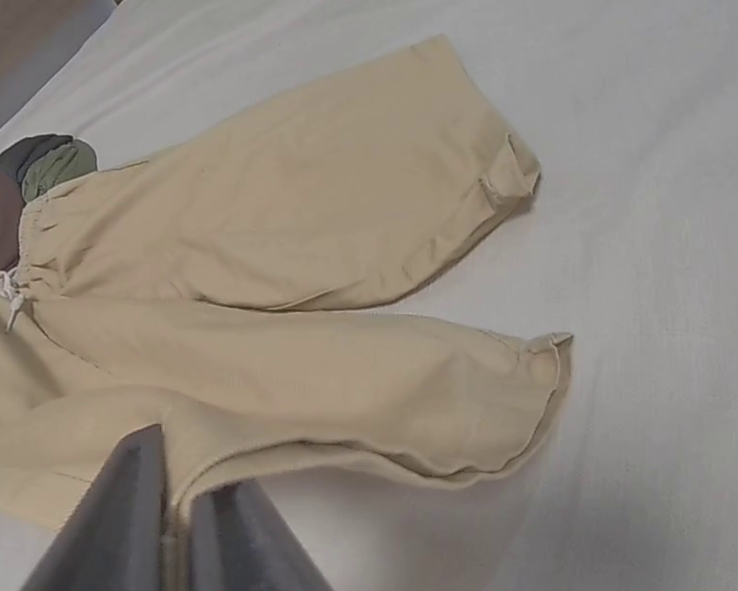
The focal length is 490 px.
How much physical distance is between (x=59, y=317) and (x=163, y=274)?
0.085m

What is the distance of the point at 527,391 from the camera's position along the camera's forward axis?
0.218m

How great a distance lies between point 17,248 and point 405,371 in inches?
18.40

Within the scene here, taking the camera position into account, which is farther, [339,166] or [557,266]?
[339,166]

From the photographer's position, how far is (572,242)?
28.0cm

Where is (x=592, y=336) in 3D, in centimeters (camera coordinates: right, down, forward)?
(10.8, 2.2, 24.9)

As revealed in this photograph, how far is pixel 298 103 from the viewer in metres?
0.401

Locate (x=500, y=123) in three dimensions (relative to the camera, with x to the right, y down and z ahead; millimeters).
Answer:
(92, -109, 332)

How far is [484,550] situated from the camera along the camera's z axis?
21.4 centimetres

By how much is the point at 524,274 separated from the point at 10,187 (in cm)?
59.2

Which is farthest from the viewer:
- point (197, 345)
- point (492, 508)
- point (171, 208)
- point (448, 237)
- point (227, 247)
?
point (171, 208)

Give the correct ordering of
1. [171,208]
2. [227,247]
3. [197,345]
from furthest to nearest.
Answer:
[171,208] > [227,247] > [197,345]

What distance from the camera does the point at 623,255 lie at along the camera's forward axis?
264 mm

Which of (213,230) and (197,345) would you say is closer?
(197,345)

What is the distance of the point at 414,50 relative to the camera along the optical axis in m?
0.417

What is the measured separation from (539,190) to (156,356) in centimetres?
24.3

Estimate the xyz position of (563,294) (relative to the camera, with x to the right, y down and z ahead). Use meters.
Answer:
(0.100, 0.002, 0.266)

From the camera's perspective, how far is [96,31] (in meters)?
0.987

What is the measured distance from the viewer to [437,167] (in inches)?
12.98

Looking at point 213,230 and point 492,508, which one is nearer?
point 492,508

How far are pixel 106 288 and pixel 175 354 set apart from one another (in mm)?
158

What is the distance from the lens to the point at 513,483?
225 mm

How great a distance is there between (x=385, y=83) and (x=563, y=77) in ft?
0.462
